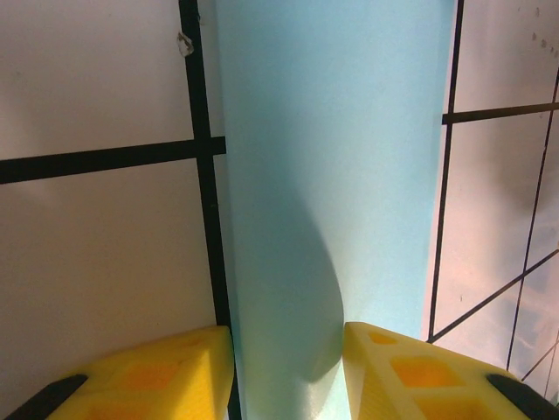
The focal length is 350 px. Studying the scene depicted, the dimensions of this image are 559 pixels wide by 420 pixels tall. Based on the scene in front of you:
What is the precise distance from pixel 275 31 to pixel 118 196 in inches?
1.96

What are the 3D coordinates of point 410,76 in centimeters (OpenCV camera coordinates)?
(4.2, -4.3, 10.8)

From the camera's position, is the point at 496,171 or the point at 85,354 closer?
the point at 85,354

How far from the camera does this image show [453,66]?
124 mm

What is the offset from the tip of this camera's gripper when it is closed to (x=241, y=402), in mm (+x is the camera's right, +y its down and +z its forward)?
(-12, 21, 6)

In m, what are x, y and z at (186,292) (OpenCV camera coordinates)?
(-0.022, 0.019, 0.082)

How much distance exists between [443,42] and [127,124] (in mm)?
107

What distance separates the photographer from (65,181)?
6.3 centimetres

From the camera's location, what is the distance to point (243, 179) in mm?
82

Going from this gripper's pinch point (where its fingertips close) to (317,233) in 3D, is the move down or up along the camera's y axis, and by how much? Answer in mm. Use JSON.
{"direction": "up", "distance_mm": 28}

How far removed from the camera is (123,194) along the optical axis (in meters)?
0.069

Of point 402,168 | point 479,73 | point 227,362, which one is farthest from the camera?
point 479,73

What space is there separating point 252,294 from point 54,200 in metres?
0.050

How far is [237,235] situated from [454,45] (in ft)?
0.342

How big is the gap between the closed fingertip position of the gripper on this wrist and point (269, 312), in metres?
0.008

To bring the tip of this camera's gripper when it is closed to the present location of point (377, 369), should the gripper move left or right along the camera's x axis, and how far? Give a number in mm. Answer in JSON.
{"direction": "right", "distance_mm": 18}

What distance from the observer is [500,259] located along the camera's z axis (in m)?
0.187

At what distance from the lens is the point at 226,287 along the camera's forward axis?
0.289 feet

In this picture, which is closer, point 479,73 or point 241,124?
point 241,124

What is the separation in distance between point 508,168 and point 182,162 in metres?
0.164

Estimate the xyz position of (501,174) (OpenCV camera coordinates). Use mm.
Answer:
(108, -18, 165)

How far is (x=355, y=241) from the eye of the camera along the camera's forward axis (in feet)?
0.354

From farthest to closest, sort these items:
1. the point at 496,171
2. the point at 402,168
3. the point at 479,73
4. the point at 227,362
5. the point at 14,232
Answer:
the point at 496,171
the point at 479,73
the point at 402,168
the point at 227,362
the point at 14,232

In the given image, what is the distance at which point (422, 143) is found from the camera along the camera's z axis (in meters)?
0.119

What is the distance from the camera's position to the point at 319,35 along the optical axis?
0.084 m

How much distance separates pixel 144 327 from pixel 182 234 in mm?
23

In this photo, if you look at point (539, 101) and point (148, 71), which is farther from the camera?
point (539, 101)
